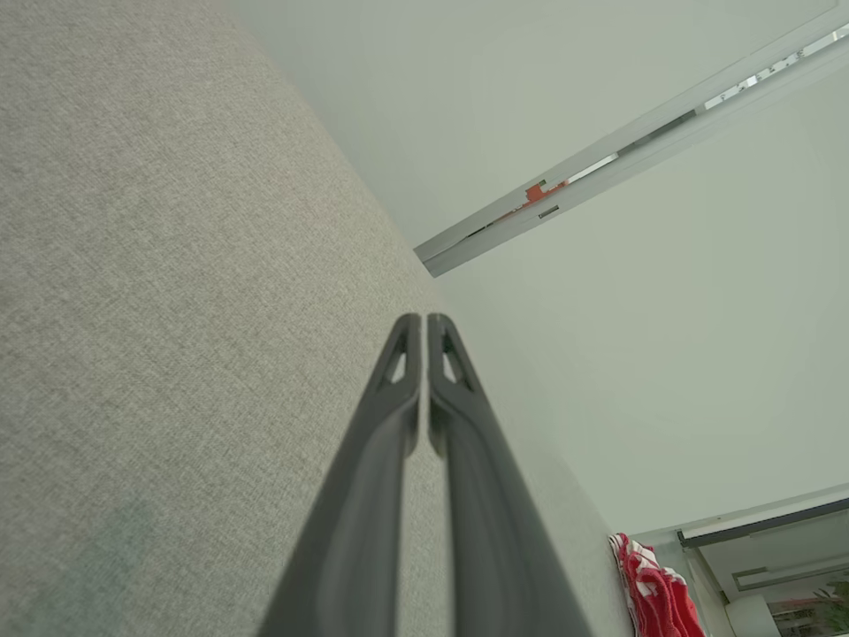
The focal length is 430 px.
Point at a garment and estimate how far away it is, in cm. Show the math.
Position in the image: (654, 587)
Opposite edges: (628, 594), (683, 578)
Span in pixels = √((683 - 628)² + (594 - 578)²) = 57 px
Physical span ≈ 6.9 cm
Depth = focal length × physical span / span in pixels = 430 × 6.9 / 57 = 52.1 cm
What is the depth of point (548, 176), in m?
0.70
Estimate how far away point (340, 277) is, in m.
0.30
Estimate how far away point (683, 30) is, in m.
0.56
